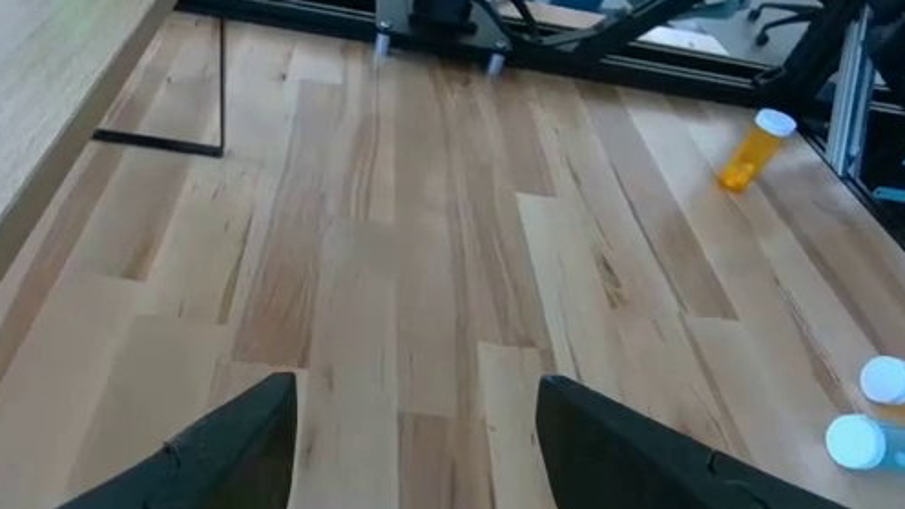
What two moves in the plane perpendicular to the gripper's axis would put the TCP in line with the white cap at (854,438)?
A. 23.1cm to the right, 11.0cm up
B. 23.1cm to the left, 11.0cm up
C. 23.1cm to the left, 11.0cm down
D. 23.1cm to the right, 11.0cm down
D
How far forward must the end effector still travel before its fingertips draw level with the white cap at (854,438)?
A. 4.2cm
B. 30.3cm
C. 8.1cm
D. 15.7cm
D
